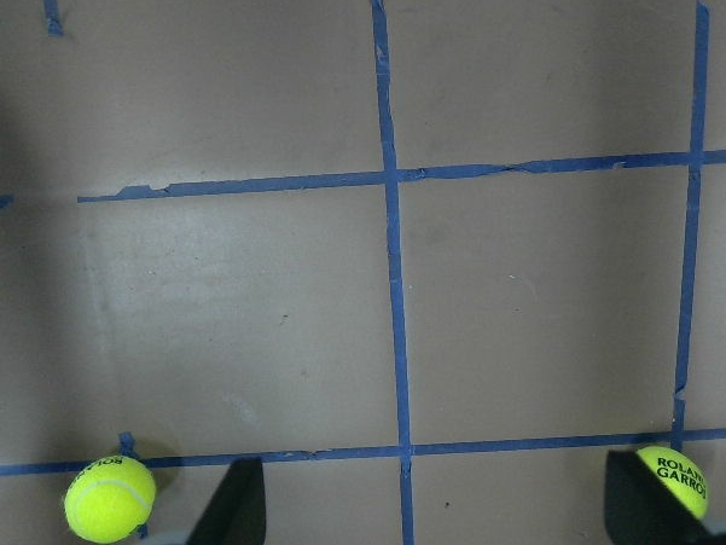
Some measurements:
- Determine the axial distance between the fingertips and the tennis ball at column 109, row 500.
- 10.5 inches forward.
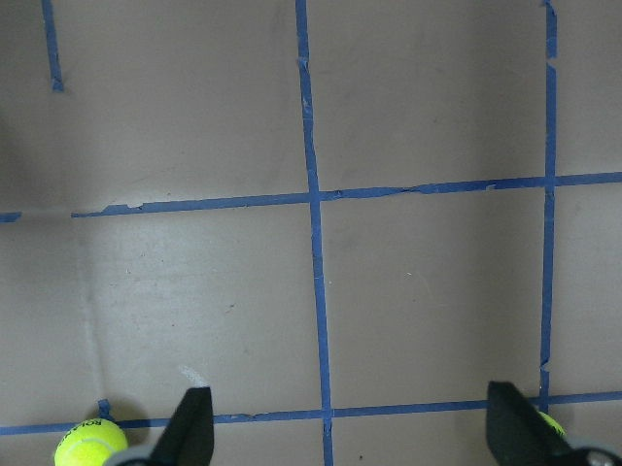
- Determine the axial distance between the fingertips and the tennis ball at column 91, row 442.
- 10.7 inches forward.
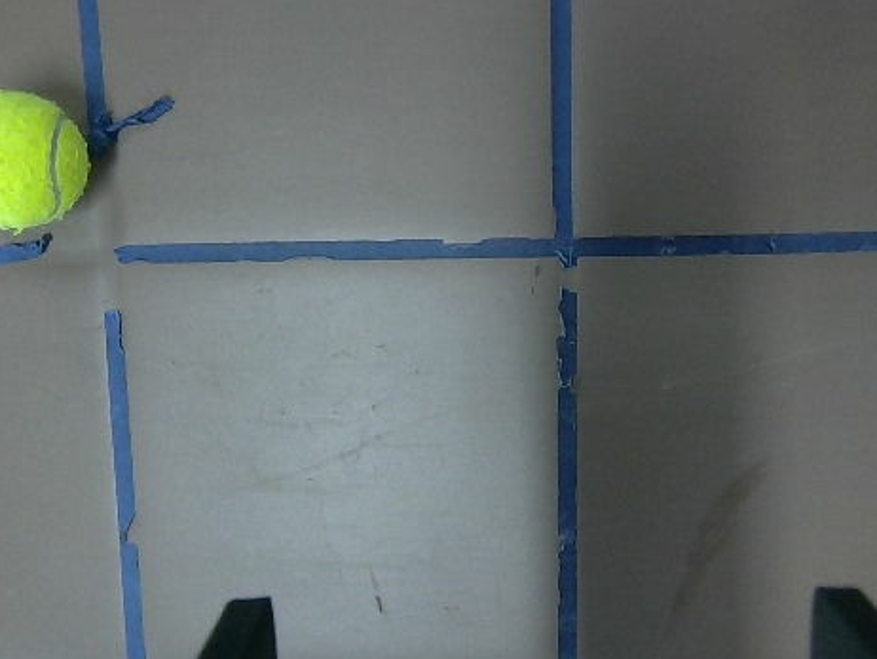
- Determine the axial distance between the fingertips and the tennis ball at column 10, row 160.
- 9.9 inches forward.
